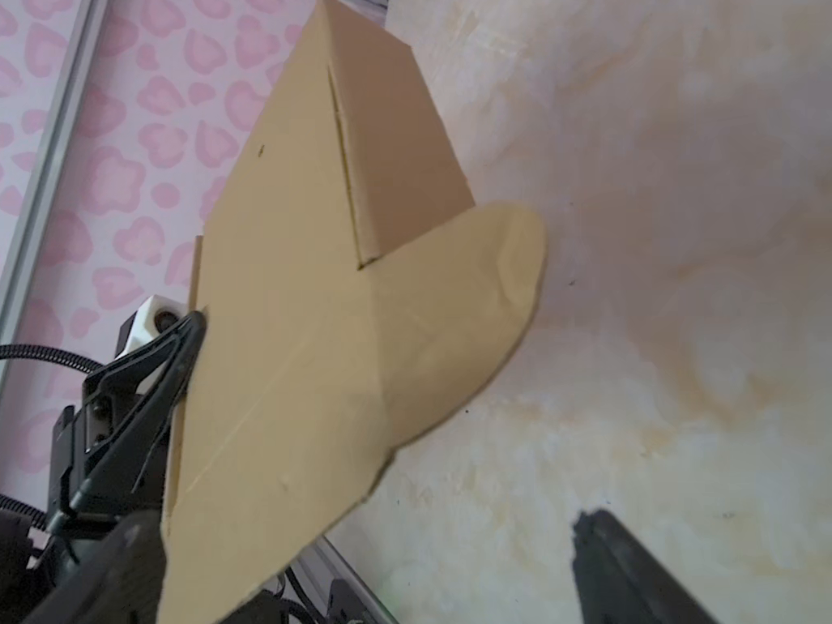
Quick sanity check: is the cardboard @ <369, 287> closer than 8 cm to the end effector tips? Yes
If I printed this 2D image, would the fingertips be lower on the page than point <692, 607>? No
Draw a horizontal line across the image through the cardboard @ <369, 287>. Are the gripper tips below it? Yes
